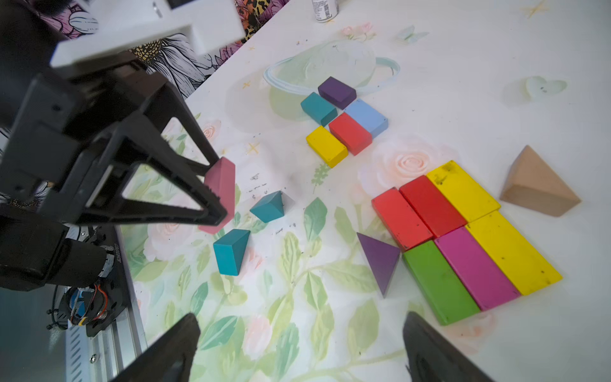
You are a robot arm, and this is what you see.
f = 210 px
Q: From the hand camera, give the tan triangle at [535, 188]'s vertical offset from the gripper centerline. Answer in cm.
A: up 1.8
Q: What lateral correction lines the TCP up with the purple triangle at [380, 261] in cm?
A: right 7.0
Q: How far forward must the end effector still travel before its fingertips draw level with the purple triangle at [380, 261] in cm? Just the number.
A: 8.5
